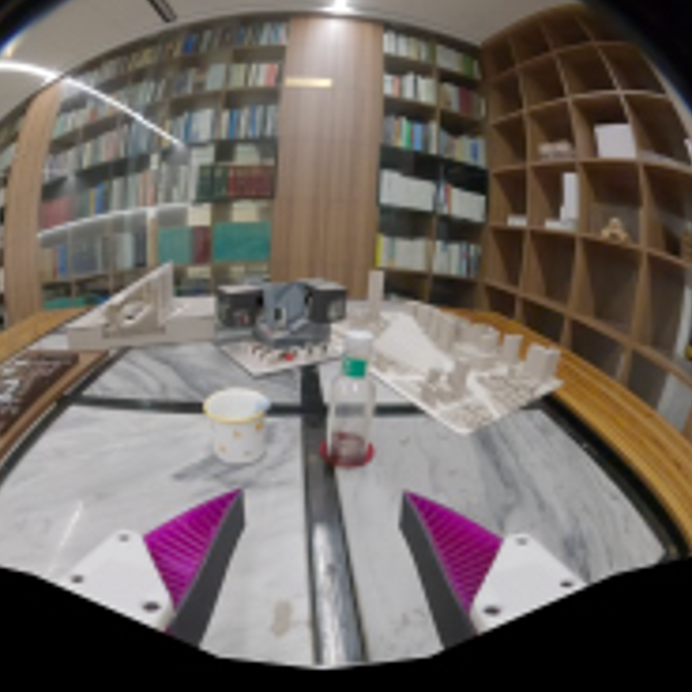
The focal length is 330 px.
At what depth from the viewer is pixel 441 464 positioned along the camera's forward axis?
513mm

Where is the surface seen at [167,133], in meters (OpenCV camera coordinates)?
(-1.337, -1.705, 1.856)

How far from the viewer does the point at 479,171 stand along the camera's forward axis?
243.7 centimetres

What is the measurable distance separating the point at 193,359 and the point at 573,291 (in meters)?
1.970

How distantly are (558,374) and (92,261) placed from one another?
3.269m

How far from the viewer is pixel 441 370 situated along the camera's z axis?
78.3 cm

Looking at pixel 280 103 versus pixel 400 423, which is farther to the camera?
pixel 280 103

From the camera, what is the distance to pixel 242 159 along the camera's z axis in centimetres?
211.3

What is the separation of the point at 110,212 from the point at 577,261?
3319 mm

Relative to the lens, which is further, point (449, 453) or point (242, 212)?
point (242, 212)

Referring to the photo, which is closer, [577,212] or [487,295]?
[577,212]

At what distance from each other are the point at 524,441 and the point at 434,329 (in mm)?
629

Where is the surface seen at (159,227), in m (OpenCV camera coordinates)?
(-1.402, -0.944, 2.115)

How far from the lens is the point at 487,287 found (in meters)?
2.606

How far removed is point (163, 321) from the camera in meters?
0.920

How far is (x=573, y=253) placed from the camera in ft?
6.105

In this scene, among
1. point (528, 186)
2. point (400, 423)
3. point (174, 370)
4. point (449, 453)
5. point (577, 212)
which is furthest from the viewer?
point (528, 186)

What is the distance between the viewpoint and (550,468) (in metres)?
0.498

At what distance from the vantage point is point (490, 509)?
1.341 ft

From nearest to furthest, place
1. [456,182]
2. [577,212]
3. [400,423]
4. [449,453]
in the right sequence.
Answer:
[449,453] → [400,423] → [577,212] → [456,182]

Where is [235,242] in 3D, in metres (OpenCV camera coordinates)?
(-0.803, -0.777, 2.252)

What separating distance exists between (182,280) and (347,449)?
2.506 meters

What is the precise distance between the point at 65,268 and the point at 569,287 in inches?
160.99
